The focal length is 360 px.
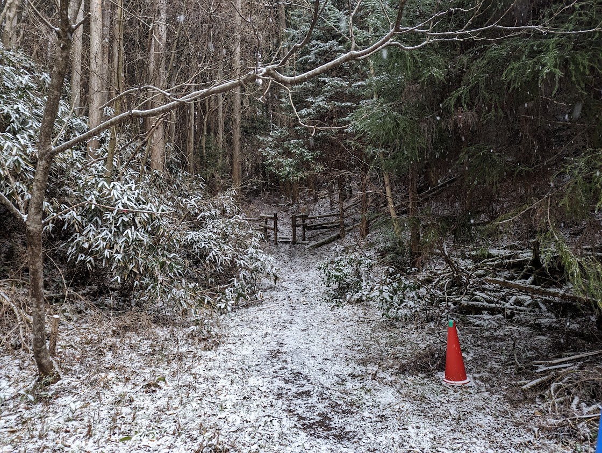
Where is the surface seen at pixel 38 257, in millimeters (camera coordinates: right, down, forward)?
(-2443, 286, 3336)

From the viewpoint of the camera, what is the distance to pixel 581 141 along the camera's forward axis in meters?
3.65

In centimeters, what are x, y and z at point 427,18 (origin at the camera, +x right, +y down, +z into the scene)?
(176, -291, 498)

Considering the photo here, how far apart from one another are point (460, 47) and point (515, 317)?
4.11 metres

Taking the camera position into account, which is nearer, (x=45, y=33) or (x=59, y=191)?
(x=59, y=191)

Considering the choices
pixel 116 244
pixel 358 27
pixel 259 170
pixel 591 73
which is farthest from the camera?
pixel 259 170

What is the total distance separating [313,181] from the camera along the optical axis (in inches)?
663

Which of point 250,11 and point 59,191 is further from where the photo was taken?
point 59,191

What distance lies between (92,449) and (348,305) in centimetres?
527

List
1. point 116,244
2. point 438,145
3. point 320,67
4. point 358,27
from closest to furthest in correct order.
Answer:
point 320,67 < point 438,145 < point 116,244 < point 358,27

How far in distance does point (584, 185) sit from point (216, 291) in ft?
20.5

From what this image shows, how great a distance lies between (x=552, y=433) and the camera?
3.01 metres

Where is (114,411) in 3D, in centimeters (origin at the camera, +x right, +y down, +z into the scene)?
(-176, 175, 338)

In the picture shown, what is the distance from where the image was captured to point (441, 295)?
569 cm

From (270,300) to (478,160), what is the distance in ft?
17.8

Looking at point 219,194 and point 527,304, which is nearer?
point 527,304

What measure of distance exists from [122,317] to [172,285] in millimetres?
904

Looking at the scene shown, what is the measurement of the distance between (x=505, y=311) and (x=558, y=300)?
0.72 metres

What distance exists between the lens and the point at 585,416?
9.94ft

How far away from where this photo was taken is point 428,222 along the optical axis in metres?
5.01

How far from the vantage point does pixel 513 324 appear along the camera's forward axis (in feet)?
17.7

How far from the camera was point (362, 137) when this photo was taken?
1134cm

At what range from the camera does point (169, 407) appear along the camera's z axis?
3516 millimetres
